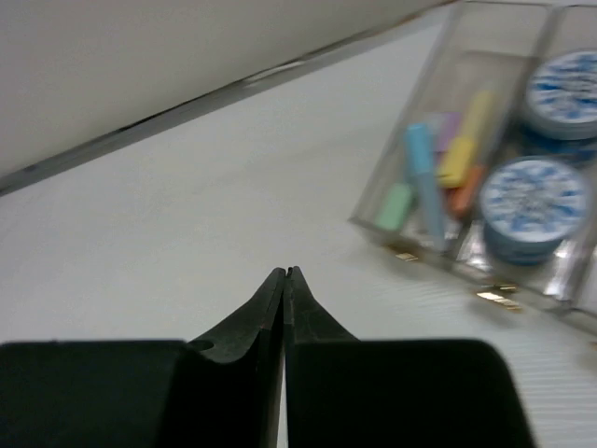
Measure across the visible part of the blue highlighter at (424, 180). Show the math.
Real size ~ 11.0 cm
Edges: (414, 124), (438, 251)
Size in pixels = sqrt((438 - 414)**2 + (251 - 124)**2) = 129 px
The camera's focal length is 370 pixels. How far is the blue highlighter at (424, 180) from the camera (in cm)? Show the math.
Depth = focal length * real size / size in pixels = 370 * 11.0 / 129 = 31.6 cm
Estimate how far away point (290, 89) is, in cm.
46.0
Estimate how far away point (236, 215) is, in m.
0.433
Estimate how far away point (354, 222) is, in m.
0.370
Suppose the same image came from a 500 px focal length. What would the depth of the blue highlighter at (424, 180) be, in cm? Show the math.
Depth = focal length * real size / size in pixels = 500 * 11.0 / 129 = 42.6 cm
